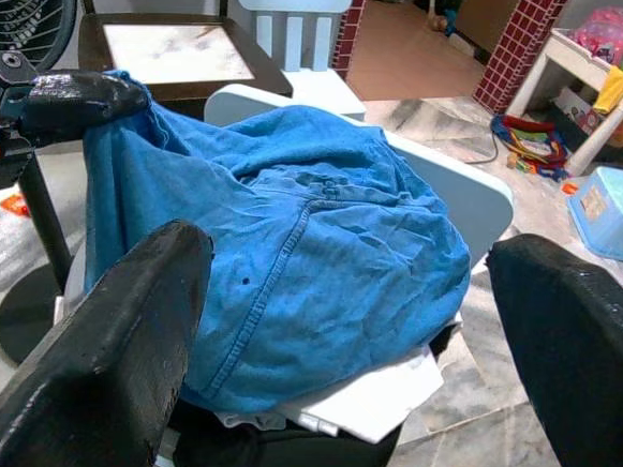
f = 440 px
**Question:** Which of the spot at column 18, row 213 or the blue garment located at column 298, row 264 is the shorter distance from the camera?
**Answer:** the blue garment located at column 298, row 264

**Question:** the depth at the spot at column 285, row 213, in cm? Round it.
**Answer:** 32 centimetres

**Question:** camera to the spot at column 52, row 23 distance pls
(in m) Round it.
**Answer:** 0.51 metres

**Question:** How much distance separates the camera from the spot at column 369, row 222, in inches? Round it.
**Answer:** 13 inches

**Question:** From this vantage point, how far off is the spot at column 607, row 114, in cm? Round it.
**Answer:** 159 centimetres

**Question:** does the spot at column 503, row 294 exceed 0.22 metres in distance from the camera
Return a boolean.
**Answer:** false

